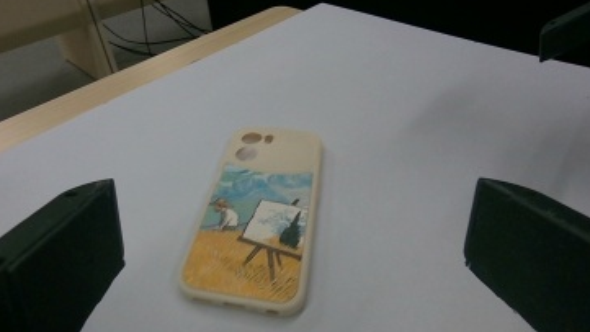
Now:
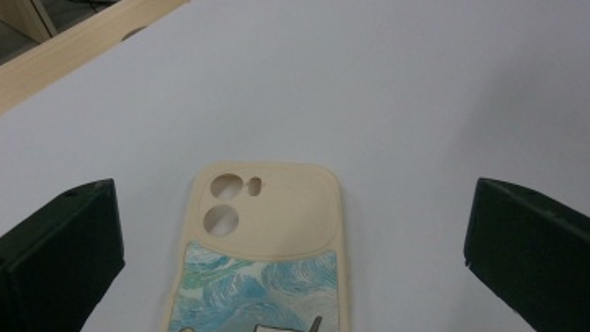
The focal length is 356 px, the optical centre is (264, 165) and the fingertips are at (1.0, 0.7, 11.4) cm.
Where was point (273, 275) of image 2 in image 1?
[274, 179]
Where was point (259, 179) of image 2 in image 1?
[272, 135]
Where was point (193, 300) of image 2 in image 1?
[226, 186]
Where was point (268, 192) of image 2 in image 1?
[277, 142]
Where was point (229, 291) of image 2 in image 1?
[247, 184]
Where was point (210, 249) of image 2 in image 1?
[238, 166]
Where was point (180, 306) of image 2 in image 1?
[218, 189]
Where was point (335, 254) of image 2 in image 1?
[313, 173]
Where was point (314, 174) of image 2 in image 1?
[306, 135]
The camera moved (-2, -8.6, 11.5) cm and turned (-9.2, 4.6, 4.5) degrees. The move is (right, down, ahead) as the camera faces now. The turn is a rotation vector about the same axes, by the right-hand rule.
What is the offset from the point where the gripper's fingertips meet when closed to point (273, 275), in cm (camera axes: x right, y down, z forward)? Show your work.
Same point in image 1: (274, 179)
Lens distortion: small
Corrected for the turn = (274, 179) rotated by (9.2, -4.6, -4.5) degrees = (244, 122)
Parallax in y = 122 - 275 = -153 px
Pixels from centre = 122 - 165 = -43 px
Depth = (focal length * move down - pixels from centre * move ahead) / parallax = (356 * (-8.6) - (-43) * 11.5) / (-153) = (-3061.6 - (-494.5)) / (-153) = -2567.1 / (-153) = 16.8 cm
Right of the camera = (x - centre x) * depth / focal length = (273 - 264) * 16.8 / 356 = 0.4 cm
Down from the camera = (y - centre y) * depth / focal length = (275 - 165) * 16.8 / 356 = 5.2 cm
Offset = (right, down, depth) - fingertips = (0.4, 5.2, 16.8) - (1.0, 0.7, 11.4) = (-0.6, 4.5, 5.4) cm
Between the fingers? no
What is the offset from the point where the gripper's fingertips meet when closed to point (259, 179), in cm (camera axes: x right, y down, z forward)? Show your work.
Same point in image 1: (272, 135)
Lens distortion: small
Corrected for the turn = (272, 135) rotated by (9.2, -4.6, -4.5) degrees = (238, 77)
Parallax in y = 77 - 179 = -102 px
Pixels from centre = 77 - 165 = -88 px
Depth = (focal length * move down - pixels from centre * move ahead) / parallax = (356 * (-8.6) - (-88) * 11.5) / (-102) = (-3061.6 - (-1012)) / (-102) = -2049.6 / (-102) = 20.1 cm
Right of the camera = (x - centre x) * depth / focal length = (259 - 264) * 20.1 / 356 = -0.3 cm
Down from the camera = (y - centre y) * depth / focal length = (179 - 165) * 20.1 / 356 = 0.8 cm
Offset = (right, down, depth) - fingertips = (-0.3, 0.8, 20.1) - (1.0, 0.7, 11.4) = (-1.3, 0.1, 8.7) cm
Between the fingers? no
